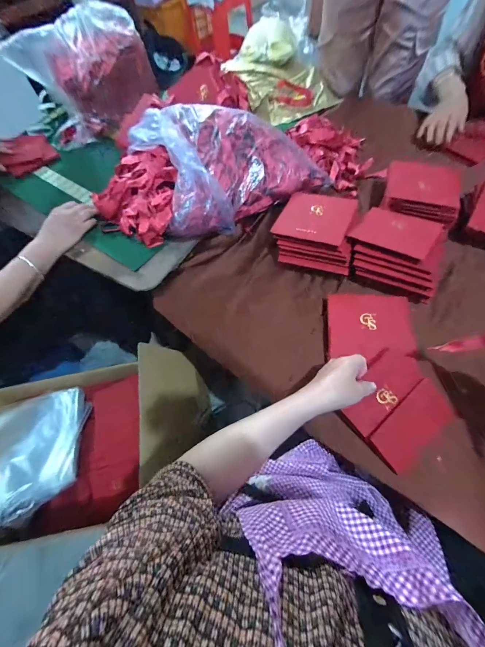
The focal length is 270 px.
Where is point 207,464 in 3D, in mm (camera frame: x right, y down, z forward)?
(-43, 173, 337)

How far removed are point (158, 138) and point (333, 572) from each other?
0.670 m

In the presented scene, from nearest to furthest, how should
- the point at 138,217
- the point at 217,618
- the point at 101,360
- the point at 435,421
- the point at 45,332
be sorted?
the point at 217,618 → the point at 435,421 → the point at 138,217 → the point at 45,332 → the point at 101,360

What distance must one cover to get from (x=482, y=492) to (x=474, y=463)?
0.039 m

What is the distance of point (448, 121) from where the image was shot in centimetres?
70.7

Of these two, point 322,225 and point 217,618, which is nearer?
point 217,618

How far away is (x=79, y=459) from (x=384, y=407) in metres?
0.771

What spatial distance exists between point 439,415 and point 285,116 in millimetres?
933

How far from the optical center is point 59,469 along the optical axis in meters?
0.703

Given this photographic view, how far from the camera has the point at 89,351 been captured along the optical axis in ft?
3.420

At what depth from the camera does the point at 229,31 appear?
183.9cm

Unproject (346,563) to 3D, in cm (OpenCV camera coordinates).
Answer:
(8.6, 19.8, 22.7)

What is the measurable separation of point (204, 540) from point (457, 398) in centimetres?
45.8

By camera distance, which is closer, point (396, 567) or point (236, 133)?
point (396, 567)

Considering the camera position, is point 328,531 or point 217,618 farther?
point 328,531

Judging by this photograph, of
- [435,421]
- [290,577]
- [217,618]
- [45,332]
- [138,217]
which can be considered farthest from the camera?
[45,332]

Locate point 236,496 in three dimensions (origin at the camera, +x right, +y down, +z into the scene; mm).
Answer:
(-9, 271, 429)

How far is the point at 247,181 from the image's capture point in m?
0.587

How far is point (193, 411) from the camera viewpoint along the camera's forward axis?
0.709m

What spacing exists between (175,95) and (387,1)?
71.6 cm

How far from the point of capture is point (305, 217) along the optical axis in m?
0.566

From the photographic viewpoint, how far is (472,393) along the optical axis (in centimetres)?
44.3

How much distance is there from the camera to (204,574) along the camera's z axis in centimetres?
17.9
